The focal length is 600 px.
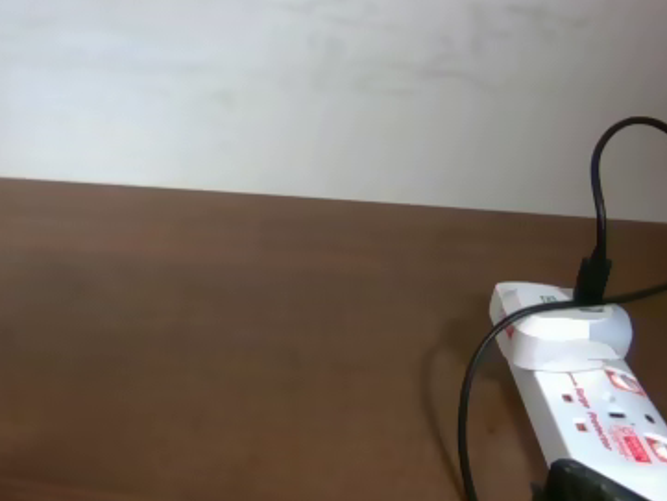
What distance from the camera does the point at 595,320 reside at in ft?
1.208

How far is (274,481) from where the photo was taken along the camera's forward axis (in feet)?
0.991

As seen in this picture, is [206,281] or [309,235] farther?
[309,235]

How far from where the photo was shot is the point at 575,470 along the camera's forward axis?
91 mm

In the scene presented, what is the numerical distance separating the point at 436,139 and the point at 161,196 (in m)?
0.282

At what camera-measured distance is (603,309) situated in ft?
1.217

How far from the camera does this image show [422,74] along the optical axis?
0.580m

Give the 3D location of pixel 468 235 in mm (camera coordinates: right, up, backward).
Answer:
(125, 14, -588)

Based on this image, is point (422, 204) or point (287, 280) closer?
point (287, 280)

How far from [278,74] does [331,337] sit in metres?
0.282

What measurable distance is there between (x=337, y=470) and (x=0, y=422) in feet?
0.616

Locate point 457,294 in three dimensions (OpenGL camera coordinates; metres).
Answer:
(0.095, -0.035, -0.487)

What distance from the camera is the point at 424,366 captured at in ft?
1.318

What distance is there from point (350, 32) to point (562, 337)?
0.339m

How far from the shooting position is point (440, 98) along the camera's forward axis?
59.1 cm

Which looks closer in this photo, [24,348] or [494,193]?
[24,348]

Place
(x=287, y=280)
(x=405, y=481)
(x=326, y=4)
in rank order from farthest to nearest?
(x=326, y=4) → (x=287, y=280) → (x=405, y=481)

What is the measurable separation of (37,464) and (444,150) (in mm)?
466

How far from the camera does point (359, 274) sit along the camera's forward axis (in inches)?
19.75

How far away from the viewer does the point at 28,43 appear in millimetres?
551

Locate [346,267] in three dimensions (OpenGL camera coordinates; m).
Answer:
(0.009, -0.014, -0.509)

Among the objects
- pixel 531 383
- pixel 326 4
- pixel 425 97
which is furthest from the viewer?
pixel 425 97

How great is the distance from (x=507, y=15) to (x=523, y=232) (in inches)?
7.80
